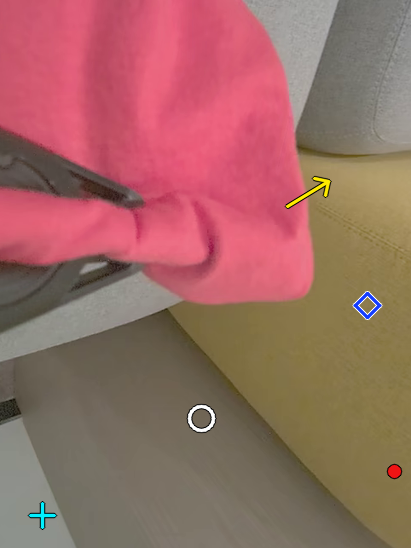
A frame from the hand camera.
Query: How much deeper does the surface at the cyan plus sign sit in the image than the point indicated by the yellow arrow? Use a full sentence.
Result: Depth-wise, the surface at the cyan plus sign exceeds the point indicated by the yellow arrow by 211 millimeters.
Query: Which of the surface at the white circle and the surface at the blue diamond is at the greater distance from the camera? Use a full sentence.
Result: Of the surface at the white circle and the surface at the blue diamond, the more distant from the viewpoint is the surface at the white circle.
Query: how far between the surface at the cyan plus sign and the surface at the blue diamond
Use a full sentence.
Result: The segment joining the surface at the cyan plus sign and the surface at the blue diamond has a length of 587 millimeters.
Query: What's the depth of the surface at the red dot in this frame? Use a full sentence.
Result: The surface at the red dot lies at roughly 427 millimeters from the camera.
